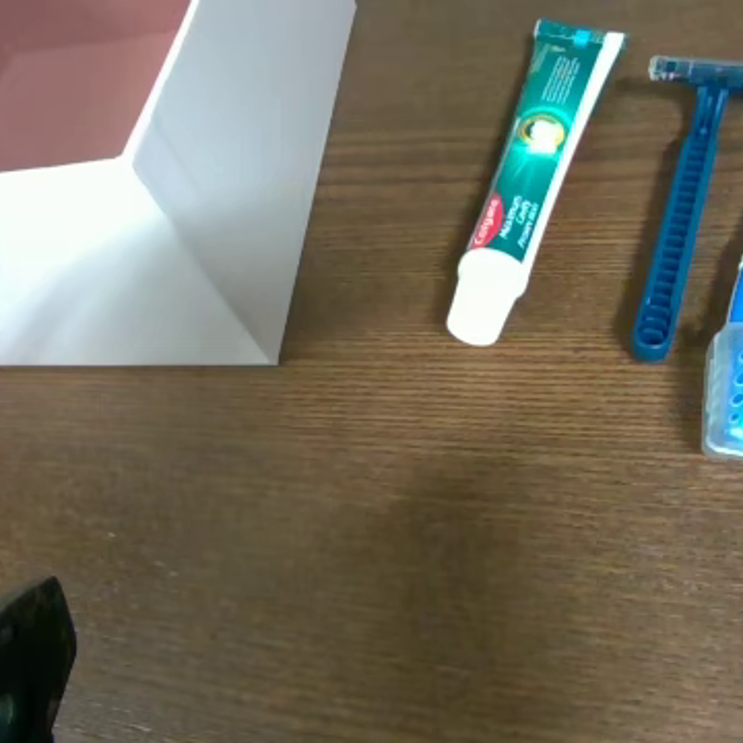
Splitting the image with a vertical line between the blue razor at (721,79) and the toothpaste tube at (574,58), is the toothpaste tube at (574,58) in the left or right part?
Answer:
Left.
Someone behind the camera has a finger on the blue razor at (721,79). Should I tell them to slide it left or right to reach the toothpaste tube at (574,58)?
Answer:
Left.
